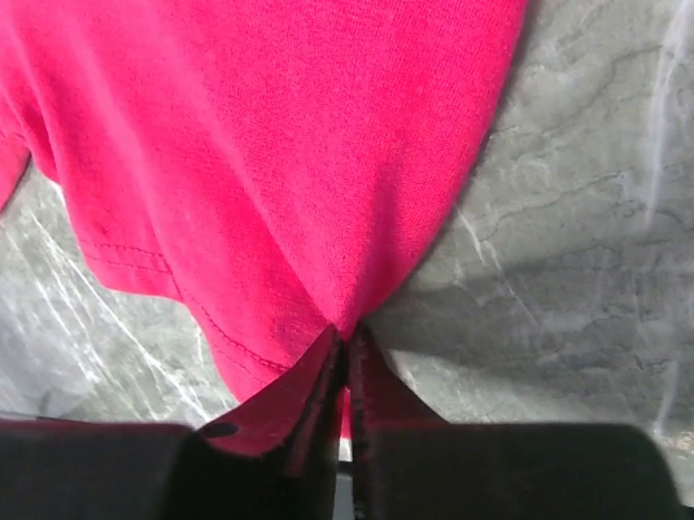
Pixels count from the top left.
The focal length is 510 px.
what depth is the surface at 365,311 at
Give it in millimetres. 137 mm.
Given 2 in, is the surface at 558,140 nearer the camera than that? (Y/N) N.
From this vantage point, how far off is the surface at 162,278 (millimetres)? 181 mm.
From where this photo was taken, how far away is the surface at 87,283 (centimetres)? 25.3 cm.
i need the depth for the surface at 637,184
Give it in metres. 0.089 m.
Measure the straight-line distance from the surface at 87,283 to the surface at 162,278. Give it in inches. 3.8 in.
